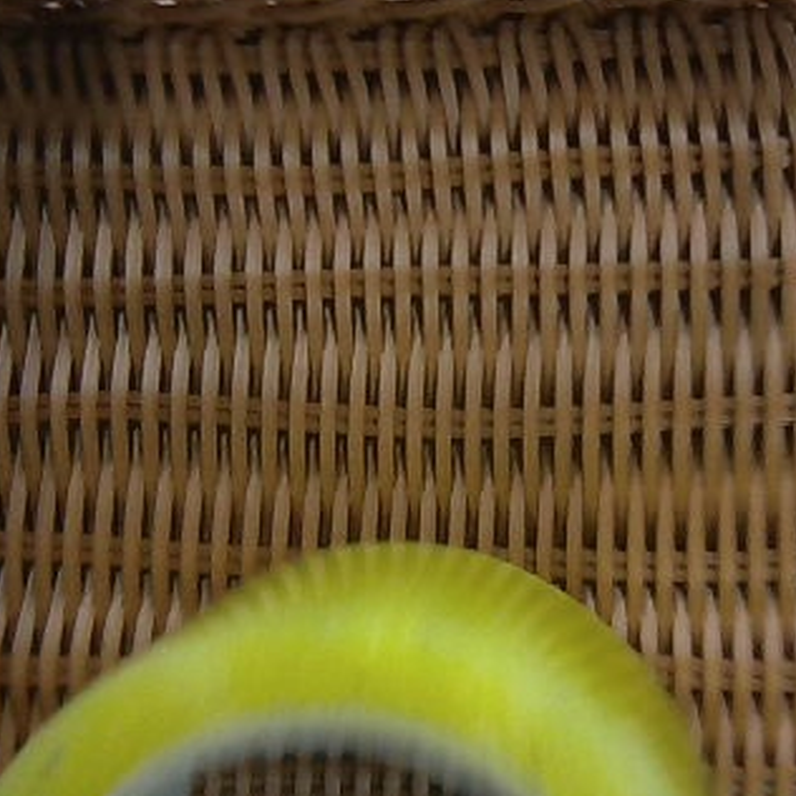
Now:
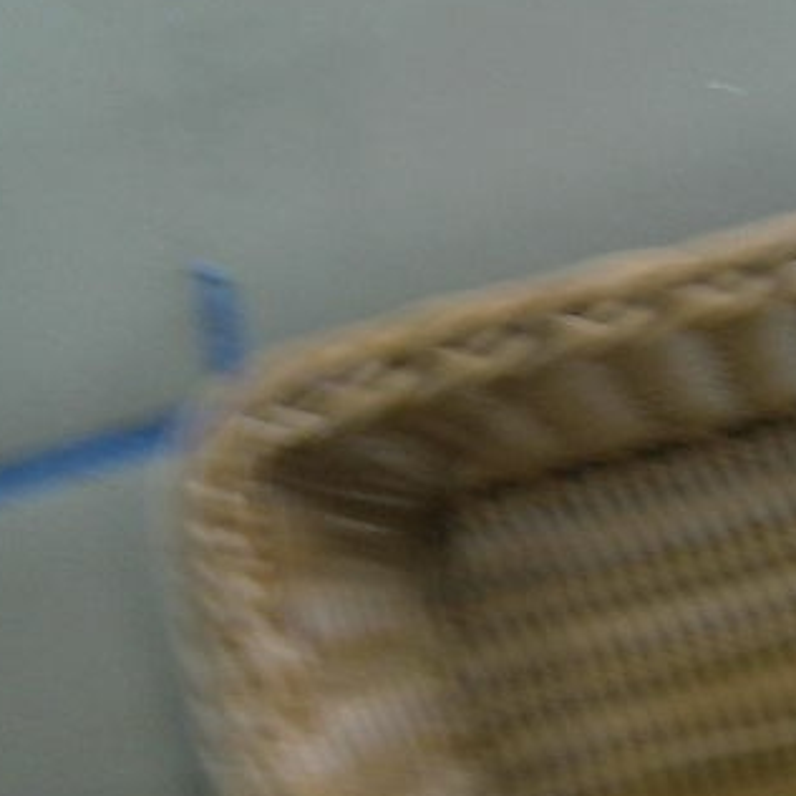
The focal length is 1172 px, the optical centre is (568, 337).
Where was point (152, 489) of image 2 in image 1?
out of view
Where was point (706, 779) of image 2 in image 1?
[209, 456]
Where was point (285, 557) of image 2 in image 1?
out of view
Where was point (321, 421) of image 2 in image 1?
out of view
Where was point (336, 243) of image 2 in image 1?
out of view
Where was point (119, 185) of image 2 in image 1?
out of view
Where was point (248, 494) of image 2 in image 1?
out of view
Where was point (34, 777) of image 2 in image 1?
out of view
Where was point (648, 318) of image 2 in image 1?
out of view
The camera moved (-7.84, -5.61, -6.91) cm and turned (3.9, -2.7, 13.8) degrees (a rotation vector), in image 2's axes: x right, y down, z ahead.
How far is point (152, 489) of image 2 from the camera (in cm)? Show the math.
Same point in image 1: out of view, so can't triangulate
Depth ≈ 29.9 cm
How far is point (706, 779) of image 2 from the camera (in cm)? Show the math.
Same point in image 1: (209, 456)
Lens distortion: small
With the camera's turn undone = (209, 456) rotated by (-3.9, 2.7, -13.8) degrees = (312, 610)
Parallax in x = 312 − 706 = -394 px
Pixels from centre = 312 − 568 = -256 px
Depth = (focal length × move right − pixels from centre × move ahead) / parallax = (1172 × (-7.84) − (-256) × (-6.91)) / (-394) = (-9188.48 − 1768.96) / (-394) = -10957.44 / (-394) = 27.8 cm
